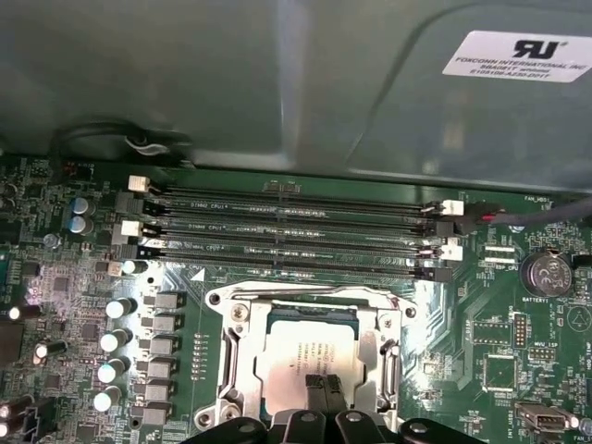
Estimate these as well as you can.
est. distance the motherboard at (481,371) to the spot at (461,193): 87 mm
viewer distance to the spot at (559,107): 97 mm
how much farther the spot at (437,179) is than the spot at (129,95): 63 mm
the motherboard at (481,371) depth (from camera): 174 mm
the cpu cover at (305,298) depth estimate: 174 mm
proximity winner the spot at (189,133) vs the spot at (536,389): The spot at (189,133)
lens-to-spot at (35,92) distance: 117 mm
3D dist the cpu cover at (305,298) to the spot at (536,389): 120 mm
